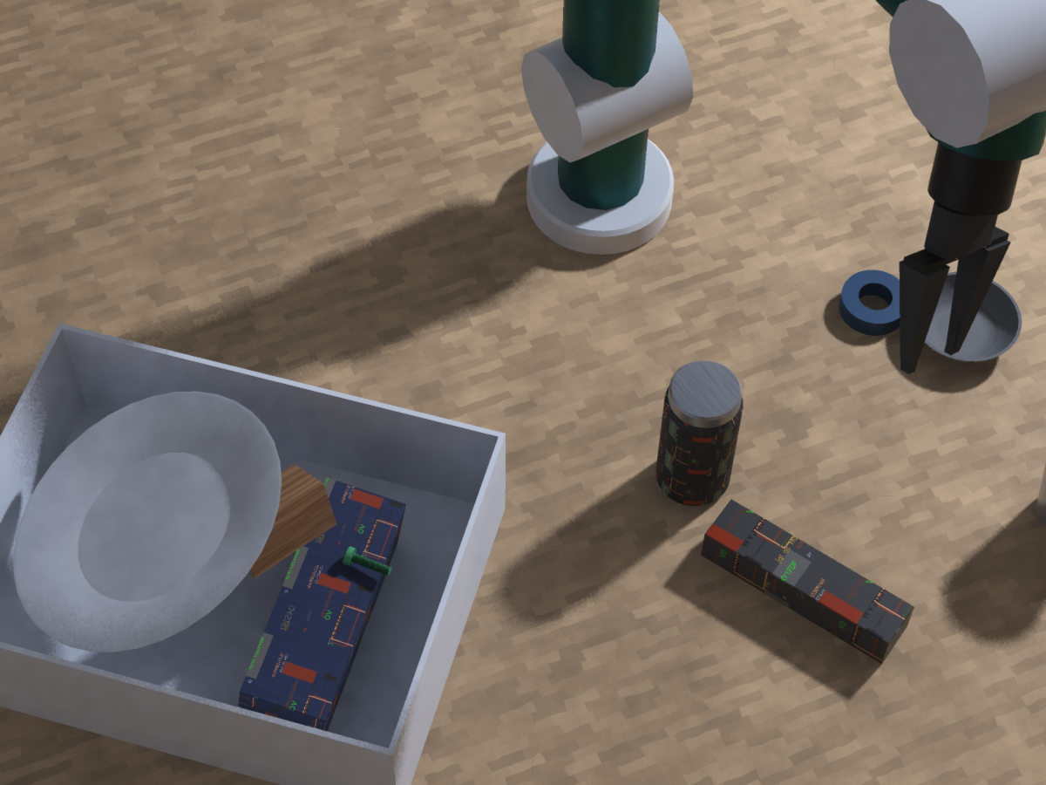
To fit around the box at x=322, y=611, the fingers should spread seven centimetres.
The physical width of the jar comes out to six centimetres.
